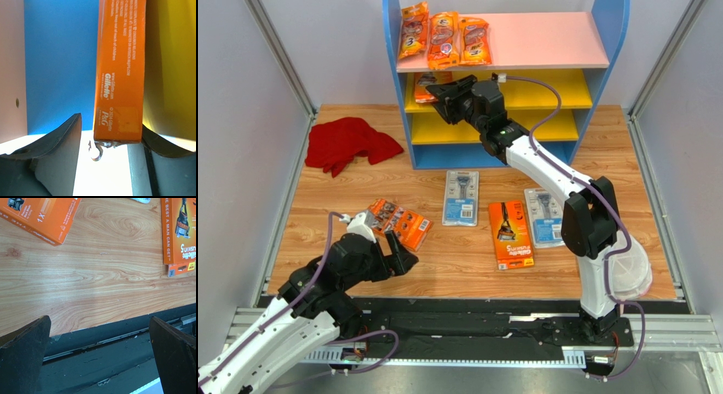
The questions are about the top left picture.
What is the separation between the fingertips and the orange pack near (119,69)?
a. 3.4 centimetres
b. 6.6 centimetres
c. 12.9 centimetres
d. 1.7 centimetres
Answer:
b.
